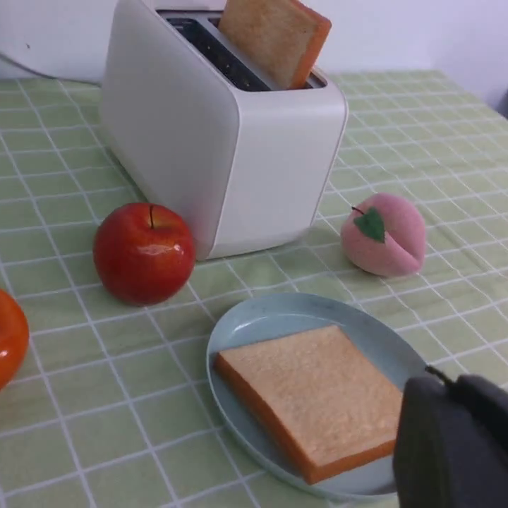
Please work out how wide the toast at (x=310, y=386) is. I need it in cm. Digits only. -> 11.2
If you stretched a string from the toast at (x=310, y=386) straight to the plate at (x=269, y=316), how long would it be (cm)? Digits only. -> 9.7
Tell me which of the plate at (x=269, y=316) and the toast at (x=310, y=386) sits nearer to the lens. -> toast
